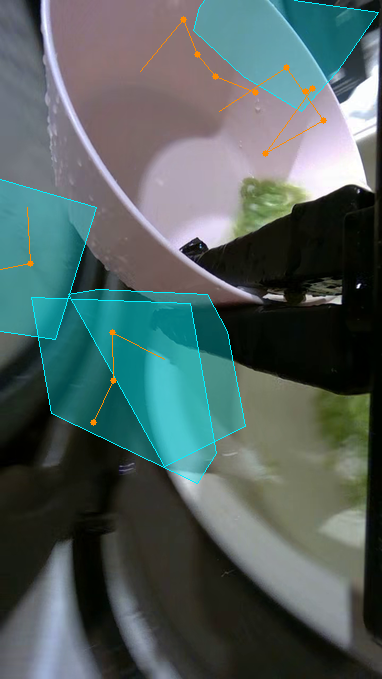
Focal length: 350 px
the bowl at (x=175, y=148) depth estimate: 6.1 in
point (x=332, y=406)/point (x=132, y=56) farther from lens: Point (x=332, y=406)
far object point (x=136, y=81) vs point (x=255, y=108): Point (x=255, y=108)
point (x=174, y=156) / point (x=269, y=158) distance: 1.8 in
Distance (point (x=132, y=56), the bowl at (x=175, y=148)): 1.4 in
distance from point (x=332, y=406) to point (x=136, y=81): 7.8 in
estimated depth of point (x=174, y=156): 6.1 in
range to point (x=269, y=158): 6.5 in
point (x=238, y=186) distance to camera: 6.5 in
